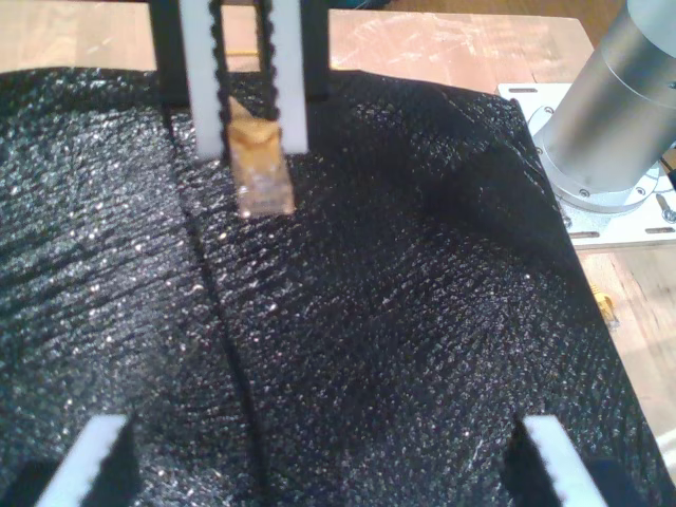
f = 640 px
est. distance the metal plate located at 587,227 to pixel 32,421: 46 centimetres
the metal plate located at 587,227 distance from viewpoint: 57 centimetres
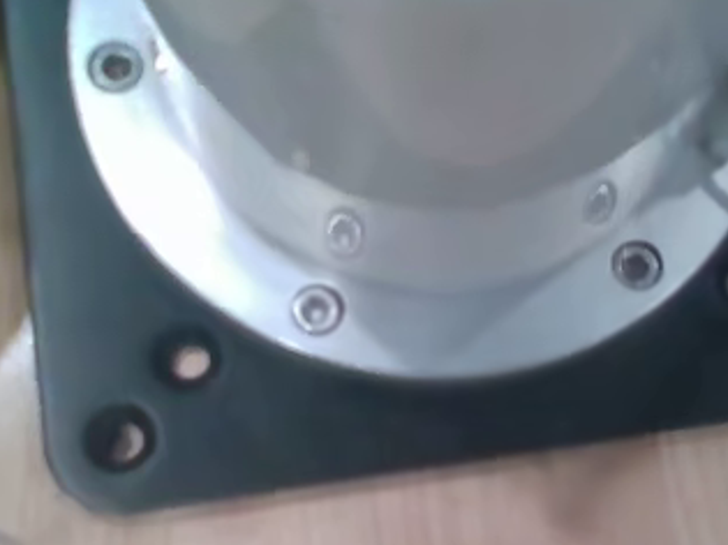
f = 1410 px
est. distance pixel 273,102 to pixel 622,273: 8 centimetres
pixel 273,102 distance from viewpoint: 18 centimetres
